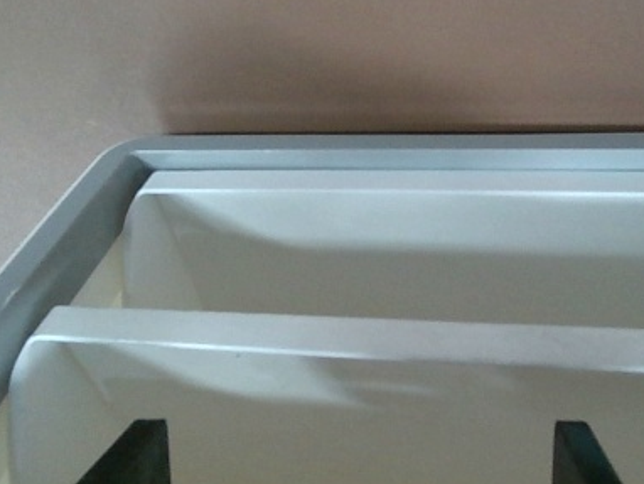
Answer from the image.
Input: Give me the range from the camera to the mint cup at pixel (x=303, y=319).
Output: I don't see any mint cup in this image.
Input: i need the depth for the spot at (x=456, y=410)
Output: Approximately 17.4 cm.
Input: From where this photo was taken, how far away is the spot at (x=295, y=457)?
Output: It's about 21.4 cm away.
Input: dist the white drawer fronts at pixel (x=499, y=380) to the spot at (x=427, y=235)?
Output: Straight line: 7.6 cm.
